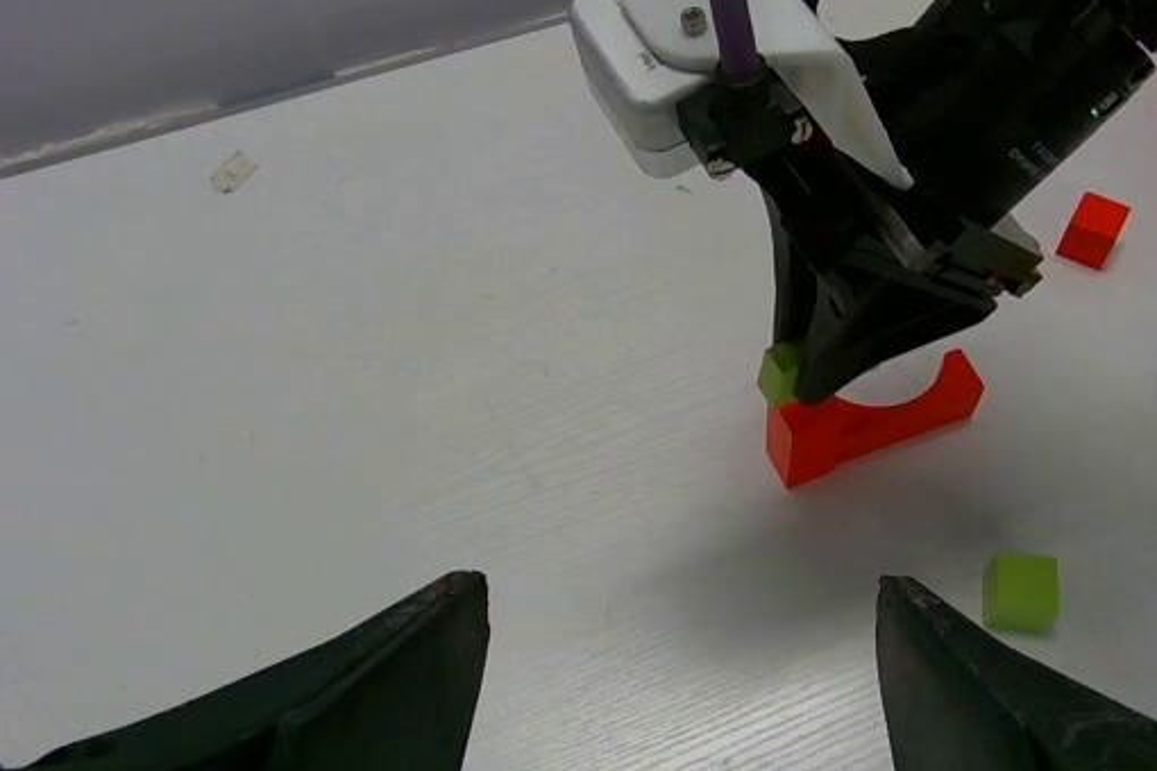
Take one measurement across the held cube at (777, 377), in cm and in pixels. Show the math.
True span ~ 2.5 cm
Edge pixels: (774, 407), (782, 344)
Apparent span = sqrt((782 - 774)**2 + (407 - 344)**2) = 64 px
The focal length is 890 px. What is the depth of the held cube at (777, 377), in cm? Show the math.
Depth = focal length * true span / apparent span = 890 * 2.5 / 64 = 34.8 cm
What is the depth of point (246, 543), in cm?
40.9
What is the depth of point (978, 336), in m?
0.452
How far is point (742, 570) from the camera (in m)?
0.397
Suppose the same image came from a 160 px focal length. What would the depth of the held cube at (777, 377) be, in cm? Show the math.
Depth = focal length * true span / apparent span = 160 * 2.5 / 64 = 6.2 cm
